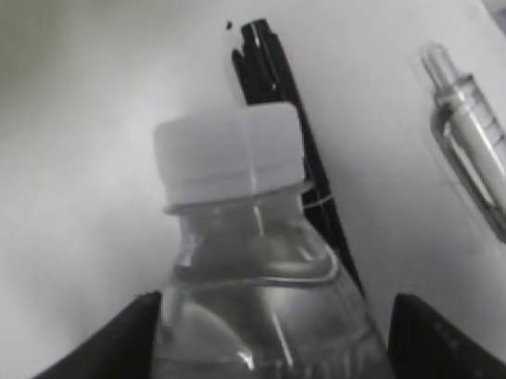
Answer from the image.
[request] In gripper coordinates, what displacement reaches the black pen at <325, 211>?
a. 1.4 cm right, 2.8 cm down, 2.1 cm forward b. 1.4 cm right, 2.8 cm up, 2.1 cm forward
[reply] b
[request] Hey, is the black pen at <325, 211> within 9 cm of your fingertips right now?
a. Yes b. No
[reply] a
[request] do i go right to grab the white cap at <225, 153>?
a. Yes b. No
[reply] b
